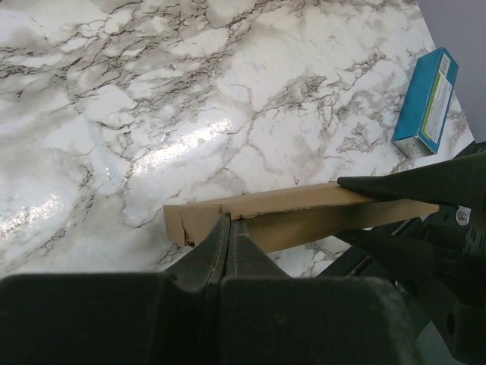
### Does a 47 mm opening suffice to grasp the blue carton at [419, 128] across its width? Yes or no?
no

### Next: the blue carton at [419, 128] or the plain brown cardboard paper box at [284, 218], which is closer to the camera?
plain brown cardboard paper box

